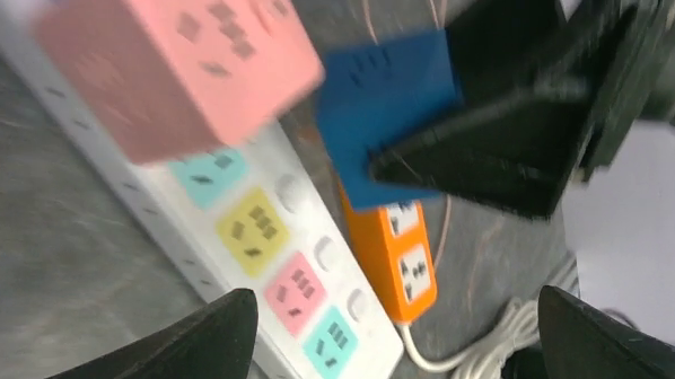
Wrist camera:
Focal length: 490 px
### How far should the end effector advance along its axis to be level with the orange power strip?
13 centimetres

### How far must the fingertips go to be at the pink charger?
10 centimetres

